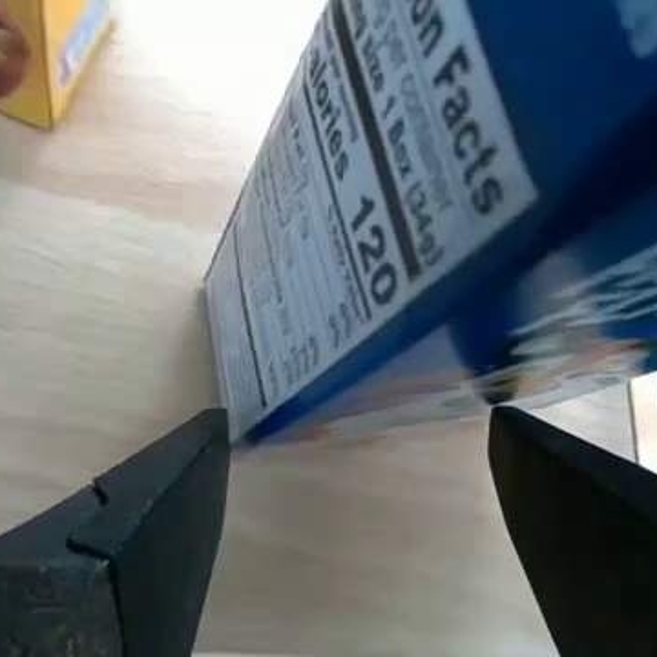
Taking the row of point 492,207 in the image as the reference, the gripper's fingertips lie below it.
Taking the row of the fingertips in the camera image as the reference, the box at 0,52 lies above it.
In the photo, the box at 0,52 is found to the left of the gripper.
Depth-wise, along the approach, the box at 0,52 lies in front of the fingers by 31 mm.
